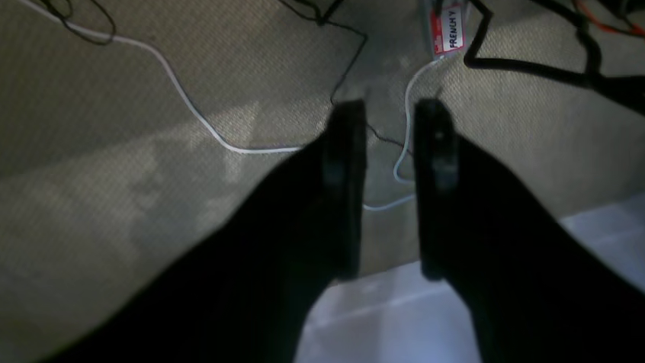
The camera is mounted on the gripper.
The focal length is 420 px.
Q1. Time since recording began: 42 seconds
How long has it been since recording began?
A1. It has been 42 seconds since recording began.

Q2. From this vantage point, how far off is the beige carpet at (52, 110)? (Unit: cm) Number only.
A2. 51.2

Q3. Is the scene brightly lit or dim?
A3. The scene is dim, with shadows across much of it.

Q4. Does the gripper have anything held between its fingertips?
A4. No, the gripper doesn't appear to be holding anything.

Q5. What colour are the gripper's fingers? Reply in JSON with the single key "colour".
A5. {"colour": "black"}

